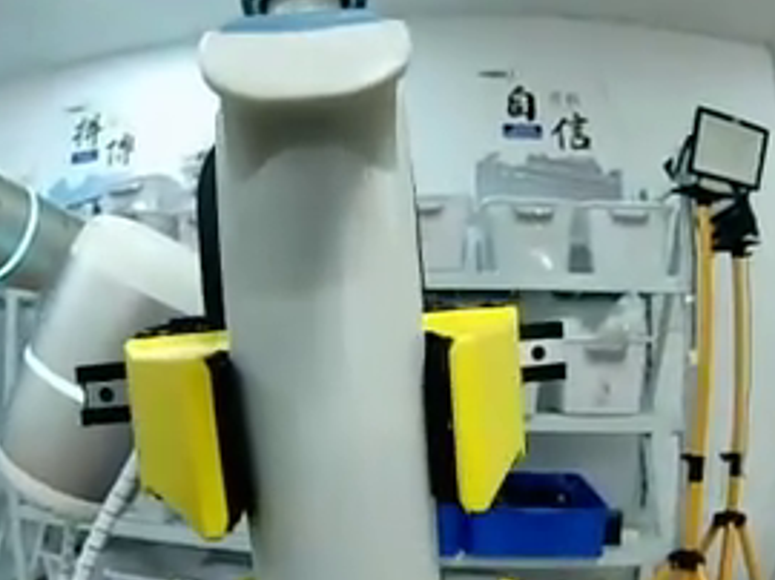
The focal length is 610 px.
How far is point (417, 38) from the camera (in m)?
2.341
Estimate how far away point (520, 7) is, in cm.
221.7
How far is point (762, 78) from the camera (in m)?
2.161
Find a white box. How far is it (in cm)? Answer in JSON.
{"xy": [443, 216], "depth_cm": 177.1}
